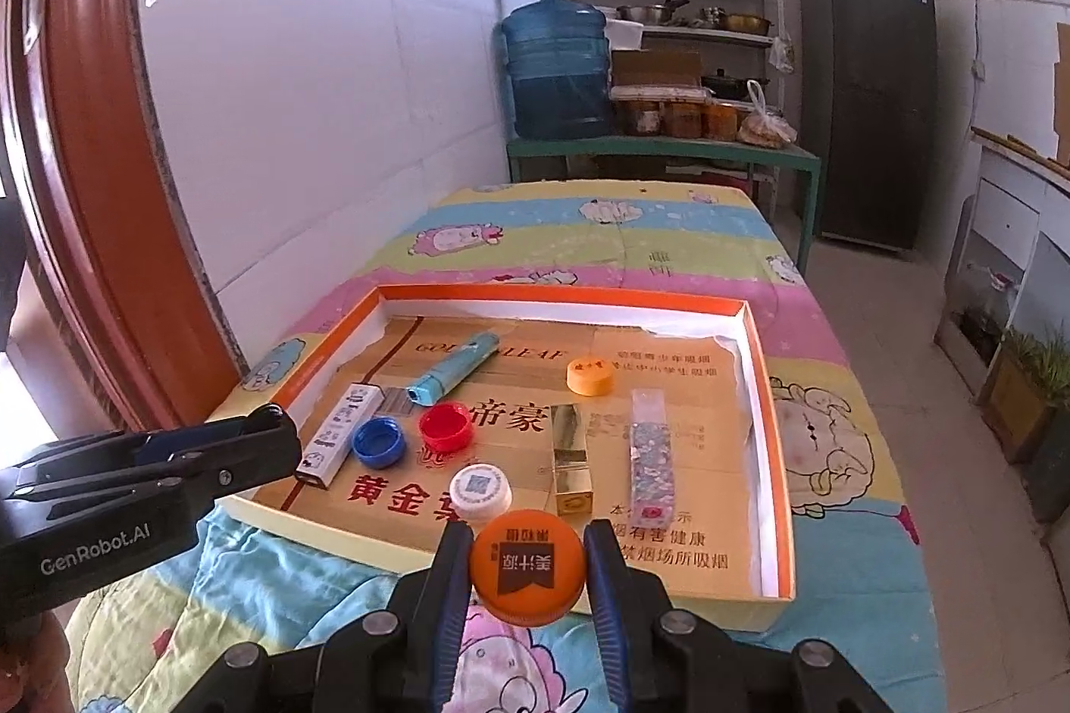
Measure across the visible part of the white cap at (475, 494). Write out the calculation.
Physical size ≈ 3.0 cm
Edges: (453, 508), (506, 477)
Size in pixels = √((506 − 453)² + (508 − 477)²) = 61 px
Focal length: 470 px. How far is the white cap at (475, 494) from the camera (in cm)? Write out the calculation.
Distance = focal length × physical size ÷ size in pixels = 470 × 3.0 ÷ 61 = 23.1 cm
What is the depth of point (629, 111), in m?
0.98
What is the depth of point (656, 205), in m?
0.57
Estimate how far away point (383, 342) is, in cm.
35.7
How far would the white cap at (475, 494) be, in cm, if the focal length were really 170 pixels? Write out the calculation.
Distance = focal length × physical size ÷ size in pixels = 170 × 3.0 ÷ 61 = 8.4 cm
